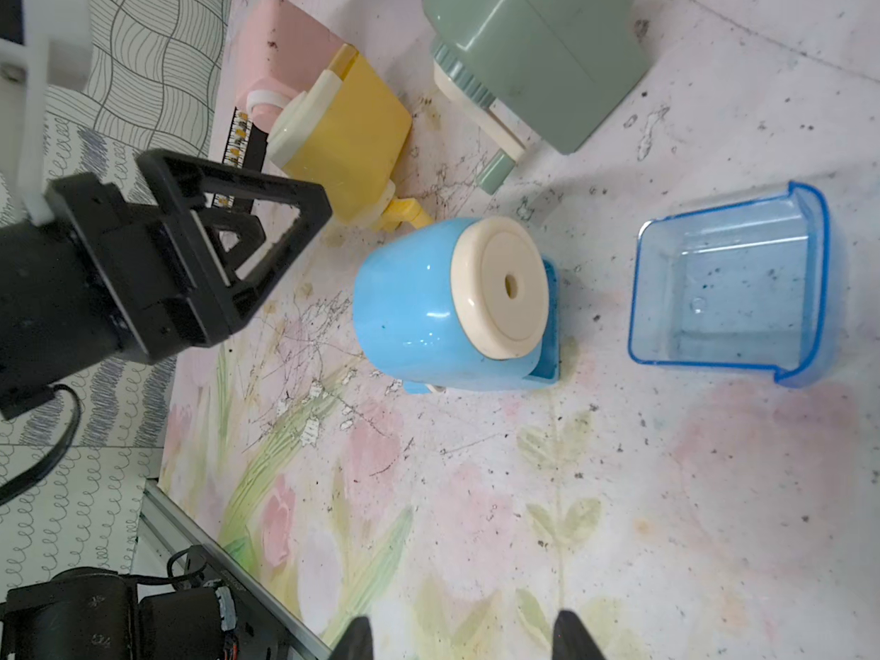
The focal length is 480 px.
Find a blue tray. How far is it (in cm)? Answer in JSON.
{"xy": [730, 292], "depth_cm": 17.8}
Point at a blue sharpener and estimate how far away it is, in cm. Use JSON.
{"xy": [429, 306], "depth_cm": 16.9}
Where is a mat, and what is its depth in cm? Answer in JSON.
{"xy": [739, 542], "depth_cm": 16.6}
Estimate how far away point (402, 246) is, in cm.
18.5
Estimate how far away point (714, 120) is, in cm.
18.9
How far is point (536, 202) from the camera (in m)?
0.246
